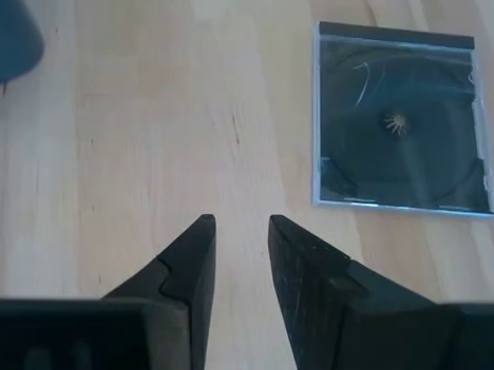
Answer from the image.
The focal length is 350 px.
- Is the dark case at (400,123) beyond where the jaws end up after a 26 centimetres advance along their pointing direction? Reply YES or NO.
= NO
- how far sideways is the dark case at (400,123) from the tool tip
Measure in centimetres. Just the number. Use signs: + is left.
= -13.2
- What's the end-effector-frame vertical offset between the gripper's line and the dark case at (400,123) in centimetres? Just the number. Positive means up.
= 0.6
